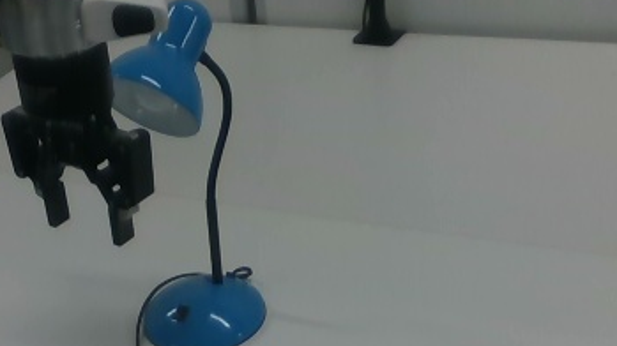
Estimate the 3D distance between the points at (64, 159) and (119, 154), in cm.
6.5
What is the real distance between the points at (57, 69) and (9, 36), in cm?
4.3
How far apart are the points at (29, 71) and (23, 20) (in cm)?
4.5
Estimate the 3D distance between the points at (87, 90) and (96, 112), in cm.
2.0
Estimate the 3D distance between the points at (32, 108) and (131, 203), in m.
0.11
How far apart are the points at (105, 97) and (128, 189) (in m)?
0.07
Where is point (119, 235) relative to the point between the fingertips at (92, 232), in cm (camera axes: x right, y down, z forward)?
2.6, 0.4, -3.5
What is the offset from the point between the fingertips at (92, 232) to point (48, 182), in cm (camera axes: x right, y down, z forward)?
-3.7, -4.2, -0.6
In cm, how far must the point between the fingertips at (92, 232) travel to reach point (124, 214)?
5.8
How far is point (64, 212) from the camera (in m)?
0.95
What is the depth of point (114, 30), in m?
0.81
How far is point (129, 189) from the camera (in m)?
0.86
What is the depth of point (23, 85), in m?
0.83
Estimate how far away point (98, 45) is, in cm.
85.2
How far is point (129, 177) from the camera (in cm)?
85.0
